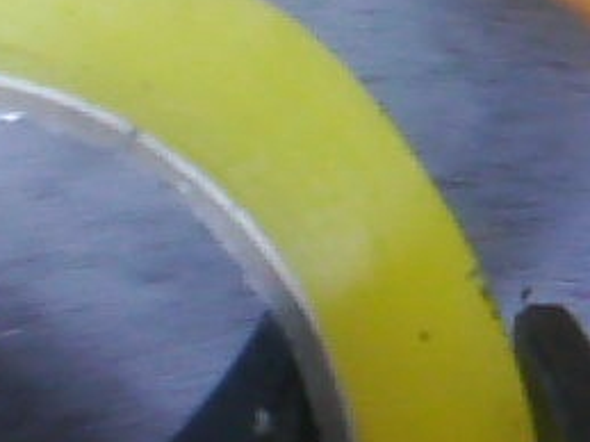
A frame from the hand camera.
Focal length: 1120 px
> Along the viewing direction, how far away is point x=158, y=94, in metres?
Its depth is about 0.096 metres.
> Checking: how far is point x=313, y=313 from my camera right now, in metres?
It's roughly 0.095 metres from the lens.
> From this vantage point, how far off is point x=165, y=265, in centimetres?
It's about 27.7 centimetres away.
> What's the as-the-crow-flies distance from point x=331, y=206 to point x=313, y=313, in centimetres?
Roughly 0.9 centimetres.
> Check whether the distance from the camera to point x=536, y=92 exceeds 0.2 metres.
yes
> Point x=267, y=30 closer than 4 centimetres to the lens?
no
